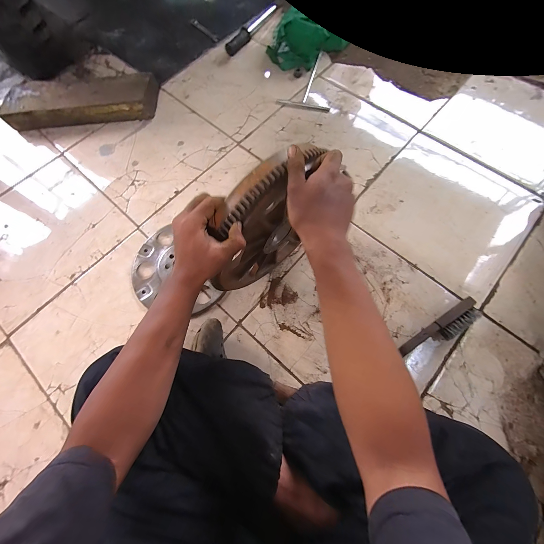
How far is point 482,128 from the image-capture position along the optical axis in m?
0.739

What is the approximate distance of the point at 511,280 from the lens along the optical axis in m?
0.592

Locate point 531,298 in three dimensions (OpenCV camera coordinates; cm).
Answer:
(62.4, 6.3, 57.8)

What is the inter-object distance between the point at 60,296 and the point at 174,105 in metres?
0.706

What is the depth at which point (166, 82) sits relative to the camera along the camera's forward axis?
859 millimetres

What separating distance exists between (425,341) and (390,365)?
0.369 meters

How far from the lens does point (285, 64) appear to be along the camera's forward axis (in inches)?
33.59

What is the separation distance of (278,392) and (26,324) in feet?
2.137

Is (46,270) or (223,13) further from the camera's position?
(223,13)

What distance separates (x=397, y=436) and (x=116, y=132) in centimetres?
106.0

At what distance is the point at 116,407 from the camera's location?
294 millimetres

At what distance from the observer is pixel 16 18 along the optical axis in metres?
0.663

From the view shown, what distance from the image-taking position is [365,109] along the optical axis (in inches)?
30.79

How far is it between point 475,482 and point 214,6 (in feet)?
5.171

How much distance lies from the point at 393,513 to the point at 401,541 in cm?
1.8

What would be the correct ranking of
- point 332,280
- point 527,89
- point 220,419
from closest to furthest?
point 332,280 < point 220,419 < point 527,89

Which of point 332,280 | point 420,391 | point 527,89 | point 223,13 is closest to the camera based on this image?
point 332,280

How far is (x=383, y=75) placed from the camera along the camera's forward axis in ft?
2.730

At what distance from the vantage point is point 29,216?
28.50 inches

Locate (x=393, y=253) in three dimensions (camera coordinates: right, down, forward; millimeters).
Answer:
(319, -49, 629)

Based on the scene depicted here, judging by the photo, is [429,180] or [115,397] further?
[429,180]

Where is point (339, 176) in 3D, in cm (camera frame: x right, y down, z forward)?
(8.6, -12.1, 30.3)
